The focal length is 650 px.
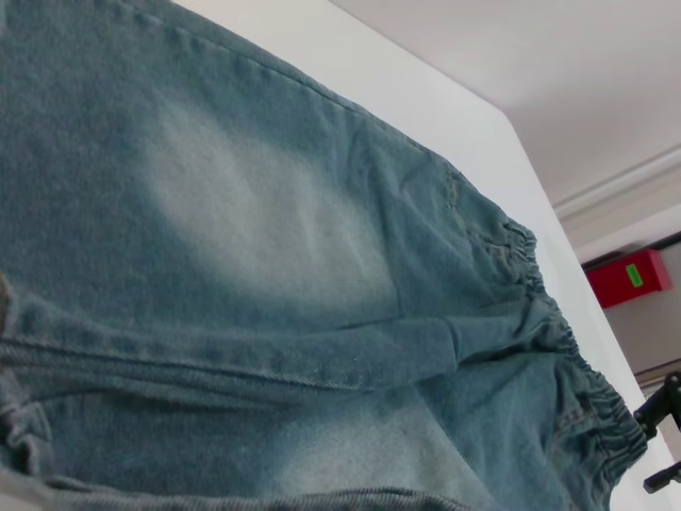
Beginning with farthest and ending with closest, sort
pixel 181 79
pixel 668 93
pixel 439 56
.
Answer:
1. pixel 668 93
2. pixel 439 56
3. pixel 181 79

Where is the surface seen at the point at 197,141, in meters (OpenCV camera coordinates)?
(-0.062, -0.054, 0.298)

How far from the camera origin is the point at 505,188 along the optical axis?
2.293 feet

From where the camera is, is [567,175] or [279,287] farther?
[567,175]

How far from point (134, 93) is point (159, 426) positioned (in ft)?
0.48

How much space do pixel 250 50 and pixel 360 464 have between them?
230 millimetres

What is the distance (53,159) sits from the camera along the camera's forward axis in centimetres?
22.9

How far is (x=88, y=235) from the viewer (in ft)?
0.74

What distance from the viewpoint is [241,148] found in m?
0.32

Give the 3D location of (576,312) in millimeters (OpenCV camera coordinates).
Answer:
(258, 58, 695)

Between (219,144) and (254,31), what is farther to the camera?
(254,31)

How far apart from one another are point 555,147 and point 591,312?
15.06 inches

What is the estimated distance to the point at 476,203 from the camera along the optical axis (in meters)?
0.54

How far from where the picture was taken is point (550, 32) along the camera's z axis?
691 mm

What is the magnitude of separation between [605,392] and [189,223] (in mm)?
404

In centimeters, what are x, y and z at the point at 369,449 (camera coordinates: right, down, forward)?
(1.6, 8.6, 29.1)

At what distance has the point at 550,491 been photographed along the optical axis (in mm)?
416

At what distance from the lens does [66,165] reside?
0.23 m

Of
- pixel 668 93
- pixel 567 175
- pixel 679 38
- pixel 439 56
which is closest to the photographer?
pixel 439 56

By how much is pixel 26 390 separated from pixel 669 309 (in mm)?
2683

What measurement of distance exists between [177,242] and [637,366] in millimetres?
2649

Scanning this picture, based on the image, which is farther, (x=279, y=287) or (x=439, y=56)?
(x=439, y=56)

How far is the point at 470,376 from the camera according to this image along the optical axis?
0.38m
